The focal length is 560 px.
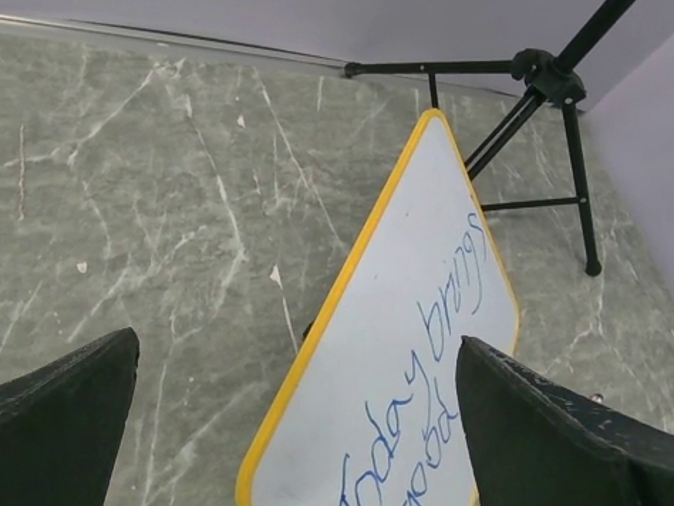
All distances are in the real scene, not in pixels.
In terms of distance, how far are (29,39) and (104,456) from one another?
585 mm

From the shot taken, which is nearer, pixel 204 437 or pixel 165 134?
pixel 204 437

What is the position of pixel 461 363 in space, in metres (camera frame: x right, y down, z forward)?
(0.033, 0.029, 0.147)

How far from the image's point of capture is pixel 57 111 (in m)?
0.539

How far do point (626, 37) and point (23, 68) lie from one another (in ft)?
2.643

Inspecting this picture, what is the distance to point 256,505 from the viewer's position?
26.6 cm

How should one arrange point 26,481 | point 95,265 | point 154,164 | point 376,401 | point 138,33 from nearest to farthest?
1. point 26,481
2. point 376,401
3. point 95,265
4. point 154,164
5. point 138,33

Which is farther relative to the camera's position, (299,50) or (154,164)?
(299,50)

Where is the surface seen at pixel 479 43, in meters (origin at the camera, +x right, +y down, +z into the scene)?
(0.201, -0.294, 0.801)

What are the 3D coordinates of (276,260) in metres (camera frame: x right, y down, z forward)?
(-0.061, 0.008, 0.558)

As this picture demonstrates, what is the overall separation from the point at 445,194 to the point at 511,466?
37.6 cm

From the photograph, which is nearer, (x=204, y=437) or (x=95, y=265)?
(x=204, y=437)

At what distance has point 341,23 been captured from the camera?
72.4 cm

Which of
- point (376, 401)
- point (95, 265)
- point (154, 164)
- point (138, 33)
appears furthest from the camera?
point (138, 33)

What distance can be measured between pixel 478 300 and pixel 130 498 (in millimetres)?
335

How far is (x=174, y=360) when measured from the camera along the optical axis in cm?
46.4

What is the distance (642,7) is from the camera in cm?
79.8

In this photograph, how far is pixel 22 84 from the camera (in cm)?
53.8

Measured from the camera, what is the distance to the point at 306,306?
0.546 metres

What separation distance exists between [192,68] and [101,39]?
0.101m

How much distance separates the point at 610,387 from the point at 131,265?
1.832 ft

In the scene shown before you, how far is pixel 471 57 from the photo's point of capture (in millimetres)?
822

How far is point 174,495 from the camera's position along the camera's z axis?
0.411 metres
